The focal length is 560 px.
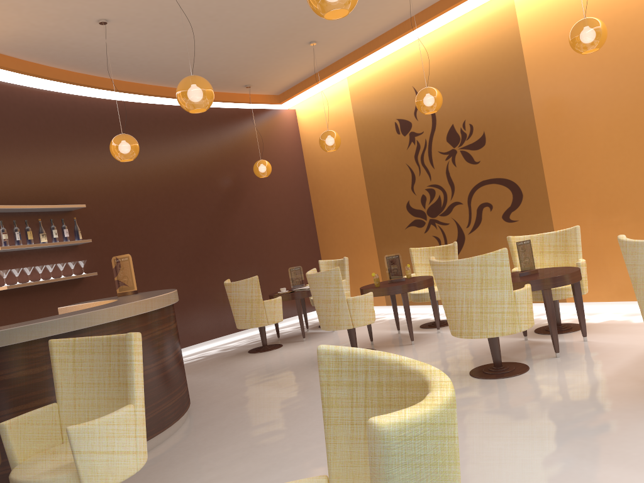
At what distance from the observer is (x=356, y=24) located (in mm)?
7213

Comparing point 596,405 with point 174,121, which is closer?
point 596,405

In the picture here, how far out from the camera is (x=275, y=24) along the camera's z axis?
22.2 feet

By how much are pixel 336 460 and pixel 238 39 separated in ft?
21.3

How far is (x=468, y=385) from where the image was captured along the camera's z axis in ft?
14.3

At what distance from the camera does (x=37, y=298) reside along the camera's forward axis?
652 centimetres

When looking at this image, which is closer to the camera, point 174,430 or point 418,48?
point 174,430

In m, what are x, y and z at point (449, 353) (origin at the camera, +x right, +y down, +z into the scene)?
(1.26, 1.10, 5.49)

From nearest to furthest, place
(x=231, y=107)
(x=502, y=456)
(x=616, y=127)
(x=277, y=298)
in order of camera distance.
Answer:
(x=502, y=456) < (x=616, y=127) < (x=277, y=298) < (x=231, y=107)

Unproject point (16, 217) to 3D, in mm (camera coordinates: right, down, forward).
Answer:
(-3524, -279, 6437)

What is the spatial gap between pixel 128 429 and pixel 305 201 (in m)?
7.73

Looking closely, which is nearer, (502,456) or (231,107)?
(502,456)

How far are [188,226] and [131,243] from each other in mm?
1035

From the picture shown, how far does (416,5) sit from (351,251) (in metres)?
4.13

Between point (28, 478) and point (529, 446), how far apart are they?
2517 mm

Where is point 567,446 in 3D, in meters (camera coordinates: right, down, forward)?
(1.30, 1.09, 2.96)

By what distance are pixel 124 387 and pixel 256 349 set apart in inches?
181

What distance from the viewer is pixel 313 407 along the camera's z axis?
4465 millimetres

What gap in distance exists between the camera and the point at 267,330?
934 centimetres

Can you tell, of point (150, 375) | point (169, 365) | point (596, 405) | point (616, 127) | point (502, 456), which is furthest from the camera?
point (616, 127)

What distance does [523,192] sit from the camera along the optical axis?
22.5ft

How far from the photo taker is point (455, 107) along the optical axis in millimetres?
7468

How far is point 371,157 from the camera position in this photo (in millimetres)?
8865
